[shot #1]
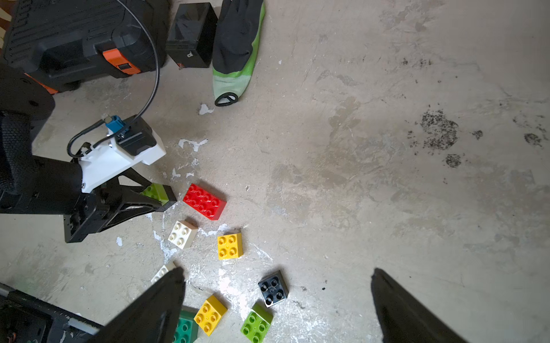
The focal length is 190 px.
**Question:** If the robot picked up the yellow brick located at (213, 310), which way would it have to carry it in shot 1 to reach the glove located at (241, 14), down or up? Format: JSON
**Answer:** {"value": "up"}

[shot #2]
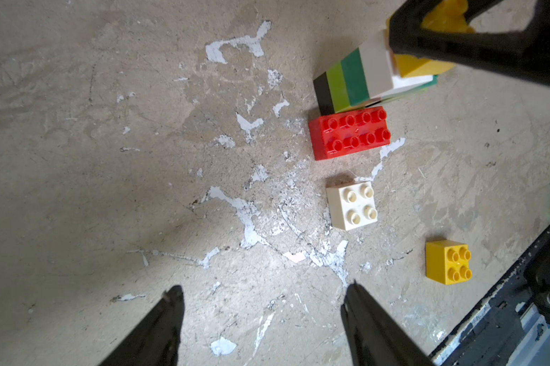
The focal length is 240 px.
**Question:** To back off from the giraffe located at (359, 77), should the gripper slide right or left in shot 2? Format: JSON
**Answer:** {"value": "left"}

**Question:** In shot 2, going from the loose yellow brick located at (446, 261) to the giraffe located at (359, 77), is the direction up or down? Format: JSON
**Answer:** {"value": "up"}

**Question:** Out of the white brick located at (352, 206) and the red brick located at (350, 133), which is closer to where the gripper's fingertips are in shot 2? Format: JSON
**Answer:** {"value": "white brick"}

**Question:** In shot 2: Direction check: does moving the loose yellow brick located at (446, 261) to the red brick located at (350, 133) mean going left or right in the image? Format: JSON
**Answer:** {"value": "left"}

